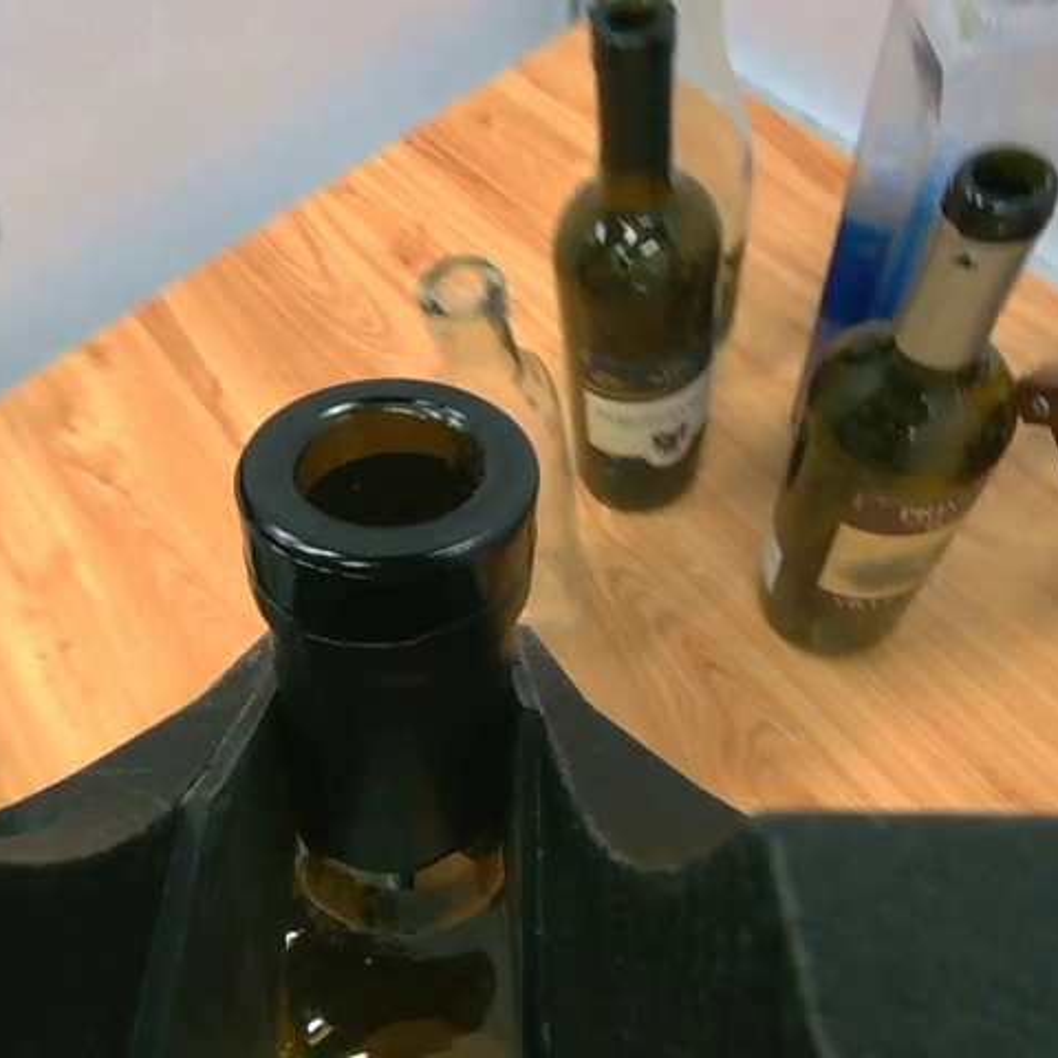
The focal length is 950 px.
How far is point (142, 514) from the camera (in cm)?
61.8
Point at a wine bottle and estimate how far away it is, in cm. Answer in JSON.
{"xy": [909, 419], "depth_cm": 33.1}
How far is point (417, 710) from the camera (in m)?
0.10
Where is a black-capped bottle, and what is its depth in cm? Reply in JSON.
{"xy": [391, 468], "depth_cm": 10.5}
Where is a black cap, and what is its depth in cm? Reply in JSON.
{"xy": [1006, 186], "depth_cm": 26.9}
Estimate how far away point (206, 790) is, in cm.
8.5
